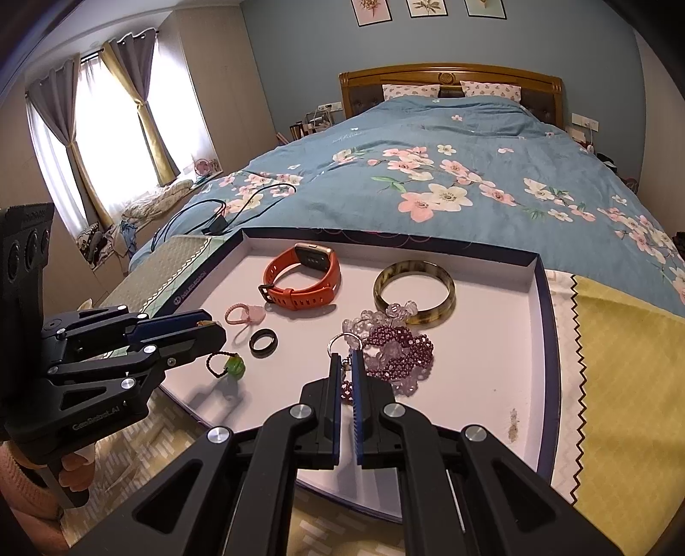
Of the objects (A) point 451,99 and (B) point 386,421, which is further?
(A) point 451,99

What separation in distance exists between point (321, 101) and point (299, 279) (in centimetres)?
254.3

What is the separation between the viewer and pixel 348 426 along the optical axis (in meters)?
0.139

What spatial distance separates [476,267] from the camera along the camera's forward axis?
18.9 cm

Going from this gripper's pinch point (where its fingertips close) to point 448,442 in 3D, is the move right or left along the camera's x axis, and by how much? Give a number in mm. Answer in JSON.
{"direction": "right", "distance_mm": 32}

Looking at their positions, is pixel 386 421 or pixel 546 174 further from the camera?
pixel 546 174

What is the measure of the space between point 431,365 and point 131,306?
377 millimetres

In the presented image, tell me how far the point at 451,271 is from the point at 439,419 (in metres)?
0.119

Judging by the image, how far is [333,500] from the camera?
0.283 ft

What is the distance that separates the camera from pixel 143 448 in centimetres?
13.4

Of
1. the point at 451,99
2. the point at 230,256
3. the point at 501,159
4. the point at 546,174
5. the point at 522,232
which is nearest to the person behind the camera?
the point at 230,256

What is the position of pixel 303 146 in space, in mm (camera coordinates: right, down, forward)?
(-194, -718, 1100)

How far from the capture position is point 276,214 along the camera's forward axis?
49.5cm

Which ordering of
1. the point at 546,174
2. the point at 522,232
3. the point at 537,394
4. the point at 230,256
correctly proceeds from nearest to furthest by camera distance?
the point at 537,394 → the point at 230,256 → the point at 522,232 → the point at 546,174

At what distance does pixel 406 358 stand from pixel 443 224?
0.297m

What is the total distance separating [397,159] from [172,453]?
669 millimetres

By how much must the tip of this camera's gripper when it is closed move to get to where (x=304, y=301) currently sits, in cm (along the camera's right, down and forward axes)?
(-3.1, -3.2, 7.1)

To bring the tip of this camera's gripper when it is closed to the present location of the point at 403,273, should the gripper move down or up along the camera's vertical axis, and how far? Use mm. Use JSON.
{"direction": "up", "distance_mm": 56}

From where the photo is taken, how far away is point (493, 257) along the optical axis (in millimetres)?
180

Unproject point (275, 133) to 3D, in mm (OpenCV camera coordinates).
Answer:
(-756, -1803, 2434)

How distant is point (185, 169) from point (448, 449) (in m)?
2.840

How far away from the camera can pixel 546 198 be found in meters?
0.466

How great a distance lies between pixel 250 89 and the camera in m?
1.939

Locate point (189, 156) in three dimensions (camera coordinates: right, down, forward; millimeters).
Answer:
(-1540, -1393, 2019)

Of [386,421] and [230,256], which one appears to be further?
[230,256]

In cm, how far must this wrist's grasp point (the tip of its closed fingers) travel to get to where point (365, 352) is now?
3.5

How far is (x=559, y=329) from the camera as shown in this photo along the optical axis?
0.143m
